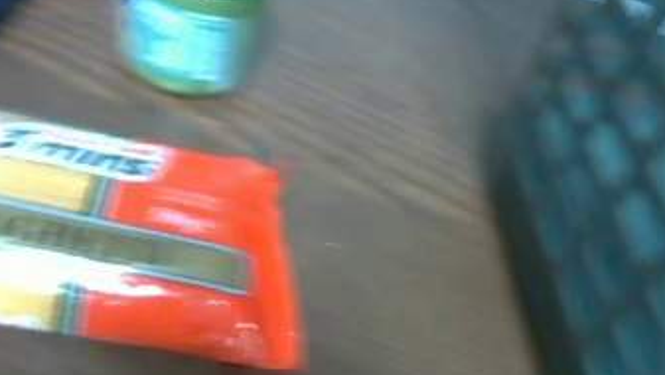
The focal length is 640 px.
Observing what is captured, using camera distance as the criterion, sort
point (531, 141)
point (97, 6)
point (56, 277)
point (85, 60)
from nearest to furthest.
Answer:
point (56, 277) < point (531, 141) < point (85, 60) < point (97, 6)

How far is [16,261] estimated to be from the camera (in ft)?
0.699

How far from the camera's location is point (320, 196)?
1.018 feet

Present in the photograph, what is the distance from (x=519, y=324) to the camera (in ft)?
0.960

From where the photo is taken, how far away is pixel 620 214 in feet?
0.769

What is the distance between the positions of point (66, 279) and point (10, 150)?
0.053m

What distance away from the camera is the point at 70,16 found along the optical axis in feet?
1.122

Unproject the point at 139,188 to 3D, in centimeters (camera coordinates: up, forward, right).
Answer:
(-0.1, 24.0, -6.8)

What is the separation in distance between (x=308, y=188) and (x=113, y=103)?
0.096m

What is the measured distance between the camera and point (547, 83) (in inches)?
11.68

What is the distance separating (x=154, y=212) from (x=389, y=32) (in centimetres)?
24.3

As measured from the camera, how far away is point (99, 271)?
0.715ft

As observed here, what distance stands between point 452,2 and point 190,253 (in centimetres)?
33.2

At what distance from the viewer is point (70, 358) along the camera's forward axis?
0.224 metres

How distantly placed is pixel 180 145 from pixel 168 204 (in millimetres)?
73

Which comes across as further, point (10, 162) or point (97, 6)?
point (97, 6)

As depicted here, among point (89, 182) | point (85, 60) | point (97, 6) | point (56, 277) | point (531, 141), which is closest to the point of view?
point (56, 277)

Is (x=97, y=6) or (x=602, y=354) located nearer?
(x=602, y=354)

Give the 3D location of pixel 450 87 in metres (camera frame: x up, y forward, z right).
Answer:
(0.063, 0.409, 0.076)

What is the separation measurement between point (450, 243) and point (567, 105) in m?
0.087

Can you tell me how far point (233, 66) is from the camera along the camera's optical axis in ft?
1.067

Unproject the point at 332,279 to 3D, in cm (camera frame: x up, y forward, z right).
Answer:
(-4.0, 28.0, 0.0)

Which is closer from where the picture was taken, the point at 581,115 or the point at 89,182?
the point at 89,182
